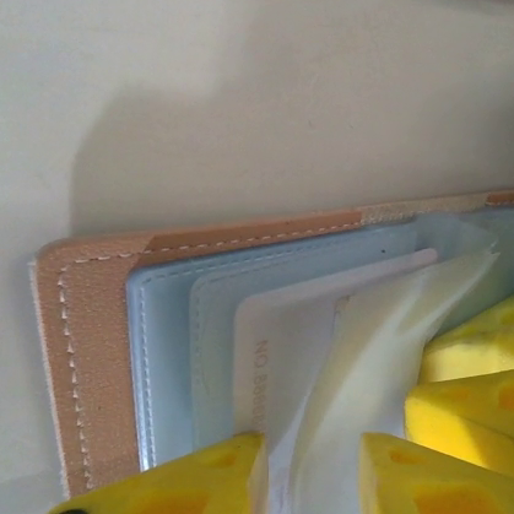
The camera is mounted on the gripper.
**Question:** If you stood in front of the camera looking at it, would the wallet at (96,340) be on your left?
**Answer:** no

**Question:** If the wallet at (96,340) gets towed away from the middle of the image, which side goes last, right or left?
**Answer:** right

